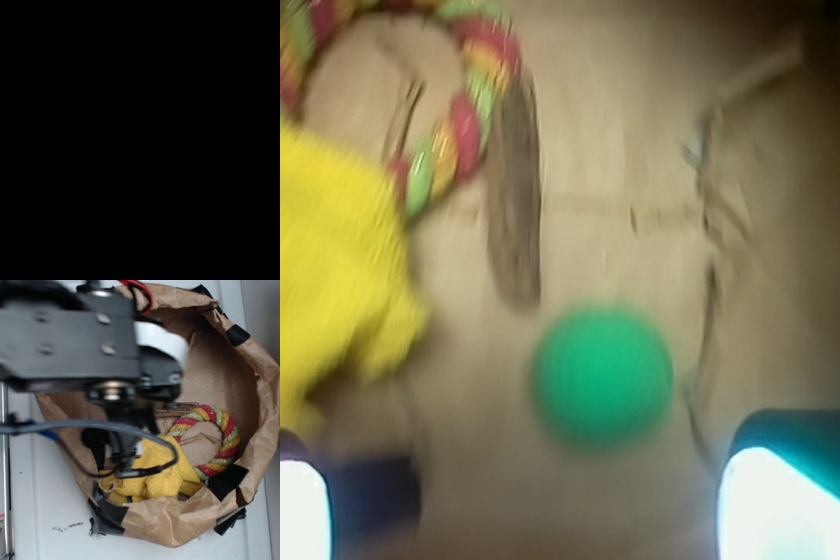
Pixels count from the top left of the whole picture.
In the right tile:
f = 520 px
The wood chip @ (515, 194) measures 1.8 cm across.
The estimated depth of the wood chip @ (515, 194) from the camera is 16.2 cm.
The span of the wood chip @ (515, 194) along its longest direction is 7.1 cm.
